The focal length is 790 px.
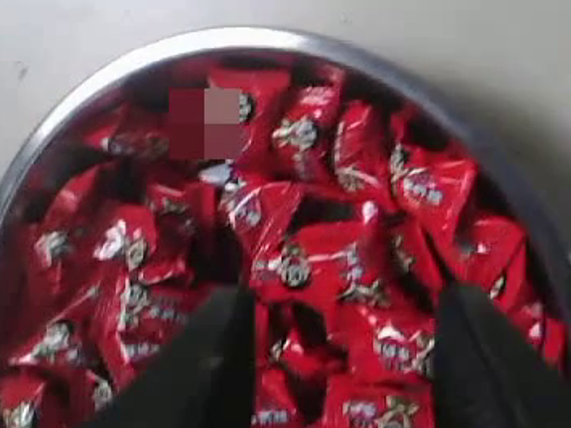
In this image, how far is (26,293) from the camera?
317mm

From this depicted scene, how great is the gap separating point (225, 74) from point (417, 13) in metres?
0.069

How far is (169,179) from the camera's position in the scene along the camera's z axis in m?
0.301

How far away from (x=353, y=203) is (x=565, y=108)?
0.078 meters

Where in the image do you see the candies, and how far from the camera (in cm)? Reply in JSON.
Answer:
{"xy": [319, 245], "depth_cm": 26.4}

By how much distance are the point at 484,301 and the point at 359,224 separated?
0.152m

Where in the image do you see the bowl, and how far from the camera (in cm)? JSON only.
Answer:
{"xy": [222, 37], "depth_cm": 25.9}

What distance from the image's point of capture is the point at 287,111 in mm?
271

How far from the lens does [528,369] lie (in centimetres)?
9.1

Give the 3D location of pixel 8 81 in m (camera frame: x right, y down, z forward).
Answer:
(-0.118, -0.057, 0.347)

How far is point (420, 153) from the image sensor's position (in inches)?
9.94

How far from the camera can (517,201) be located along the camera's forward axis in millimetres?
221

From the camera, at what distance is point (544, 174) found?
0.827 feet

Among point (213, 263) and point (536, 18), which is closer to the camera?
point (536, 18)

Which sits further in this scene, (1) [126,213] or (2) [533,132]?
(1) [126,213]

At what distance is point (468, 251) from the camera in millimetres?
245

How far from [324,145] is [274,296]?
56 millimetres

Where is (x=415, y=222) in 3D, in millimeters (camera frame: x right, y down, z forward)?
(42, 3, 256)

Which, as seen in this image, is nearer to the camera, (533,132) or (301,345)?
(533,132)
